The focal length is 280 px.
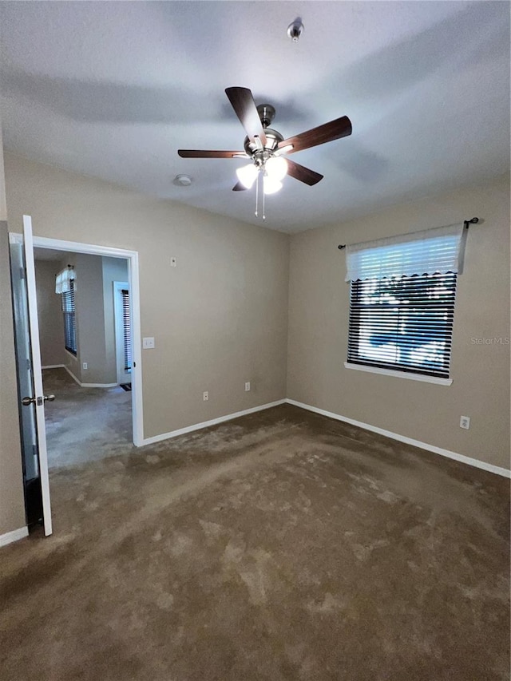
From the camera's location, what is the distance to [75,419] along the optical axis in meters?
3.86

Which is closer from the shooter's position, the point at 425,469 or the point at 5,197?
the point at 5,197

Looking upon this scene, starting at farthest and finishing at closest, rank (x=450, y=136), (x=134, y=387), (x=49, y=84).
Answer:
(x=134, y=387) → (x=450, y=136) → (x=49, y=84)

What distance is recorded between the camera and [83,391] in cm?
514

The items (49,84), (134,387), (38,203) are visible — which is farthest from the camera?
(134,387)

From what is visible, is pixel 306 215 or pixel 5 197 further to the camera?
pixel 306 215

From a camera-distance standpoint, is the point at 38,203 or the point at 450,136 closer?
the point at 450,136

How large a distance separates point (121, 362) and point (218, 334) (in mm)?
2966

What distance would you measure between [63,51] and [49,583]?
107 inches

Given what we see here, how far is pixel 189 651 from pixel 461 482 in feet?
8.15

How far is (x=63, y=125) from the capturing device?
1.88m

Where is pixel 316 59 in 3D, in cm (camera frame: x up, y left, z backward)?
(136, -30, -138)

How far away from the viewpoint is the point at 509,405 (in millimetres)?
2594

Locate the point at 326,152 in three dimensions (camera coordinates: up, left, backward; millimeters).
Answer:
(1403, -529, -2127)

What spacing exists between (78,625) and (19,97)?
2.82 metres

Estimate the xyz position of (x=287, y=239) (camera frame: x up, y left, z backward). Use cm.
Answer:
(157, -49, -439)

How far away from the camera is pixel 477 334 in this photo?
9.02ft

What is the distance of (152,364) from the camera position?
3152 millimetres

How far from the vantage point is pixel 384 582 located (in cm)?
160

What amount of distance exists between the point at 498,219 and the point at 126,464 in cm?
416

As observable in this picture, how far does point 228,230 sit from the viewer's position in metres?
3.66

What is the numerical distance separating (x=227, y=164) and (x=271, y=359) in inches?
108

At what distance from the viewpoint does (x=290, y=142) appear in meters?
1.57
